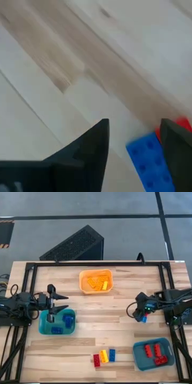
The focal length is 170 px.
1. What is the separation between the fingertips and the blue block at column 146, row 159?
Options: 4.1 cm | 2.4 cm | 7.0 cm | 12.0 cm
7.0 cm
